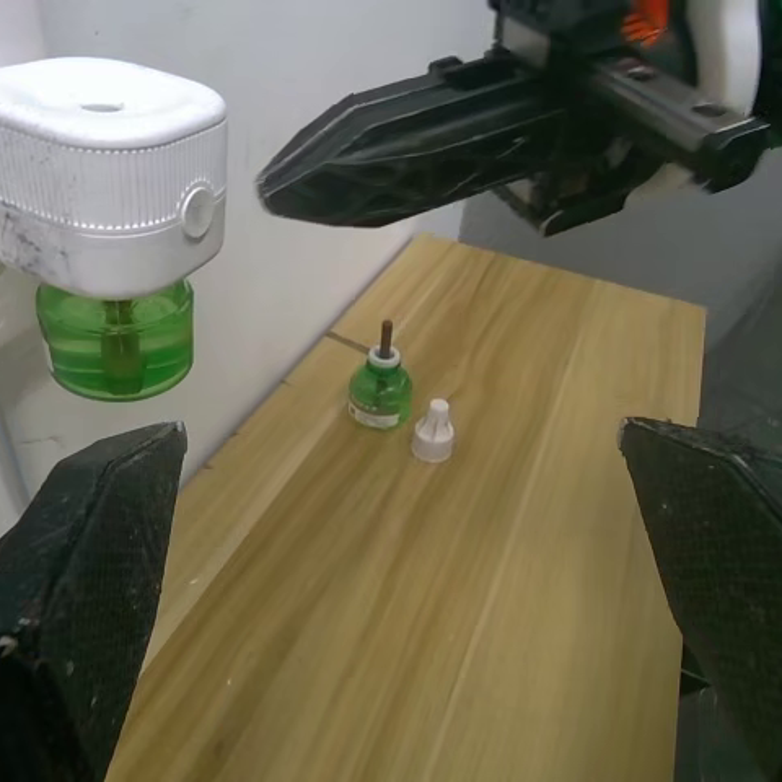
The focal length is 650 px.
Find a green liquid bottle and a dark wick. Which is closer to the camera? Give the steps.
Green liquid bottle: at (116, 351), depth ~ 17.8 cm
Dark wick: at (383, 341), depth ~ 42.3 cm
Depths: 17.8 < 42.3
Closer: green liquid bottle
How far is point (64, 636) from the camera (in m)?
0.061
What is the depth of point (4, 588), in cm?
6.0
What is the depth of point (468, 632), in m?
0.327
